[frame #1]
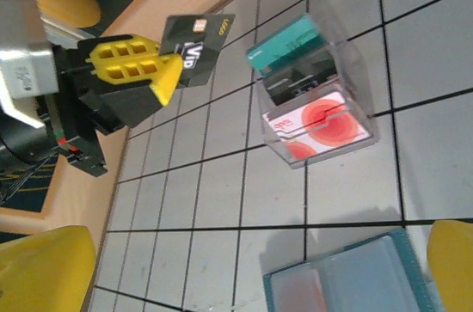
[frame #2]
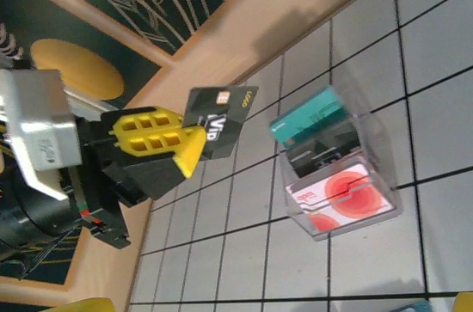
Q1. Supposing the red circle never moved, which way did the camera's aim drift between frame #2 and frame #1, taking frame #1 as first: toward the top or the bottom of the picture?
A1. the top

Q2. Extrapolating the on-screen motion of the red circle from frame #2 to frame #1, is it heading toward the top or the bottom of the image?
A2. the top

